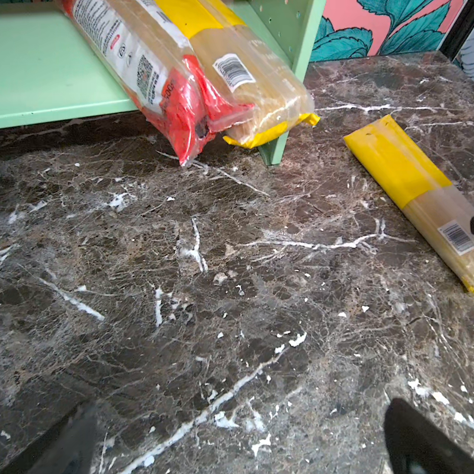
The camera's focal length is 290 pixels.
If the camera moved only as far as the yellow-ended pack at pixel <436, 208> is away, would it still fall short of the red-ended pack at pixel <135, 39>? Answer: no
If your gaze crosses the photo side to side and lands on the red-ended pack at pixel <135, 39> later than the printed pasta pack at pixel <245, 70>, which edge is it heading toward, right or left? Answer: left
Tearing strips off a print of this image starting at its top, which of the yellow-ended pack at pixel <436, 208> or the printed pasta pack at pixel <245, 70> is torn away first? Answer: the printed pasta pack
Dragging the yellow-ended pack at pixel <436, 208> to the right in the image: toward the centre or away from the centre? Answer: away from the centre
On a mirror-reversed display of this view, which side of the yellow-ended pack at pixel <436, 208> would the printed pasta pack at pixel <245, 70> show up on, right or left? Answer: right
